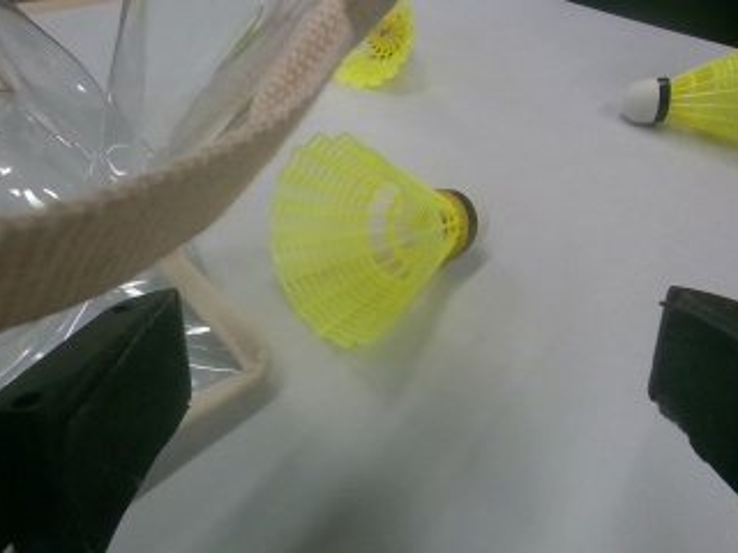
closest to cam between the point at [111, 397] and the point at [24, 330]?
the point at [111, 397]
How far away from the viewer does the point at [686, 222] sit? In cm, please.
around 24.1 centimeters
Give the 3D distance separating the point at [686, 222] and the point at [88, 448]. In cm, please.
around 26.4 centimeters
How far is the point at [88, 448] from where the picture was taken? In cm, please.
around 6.2 centimeters
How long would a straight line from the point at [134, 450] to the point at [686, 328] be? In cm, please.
around 8.8 centimeters
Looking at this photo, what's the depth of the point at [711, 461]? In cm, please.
around 7.8 centimeters
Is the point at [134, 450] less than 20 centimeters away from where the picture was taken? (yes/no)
yes
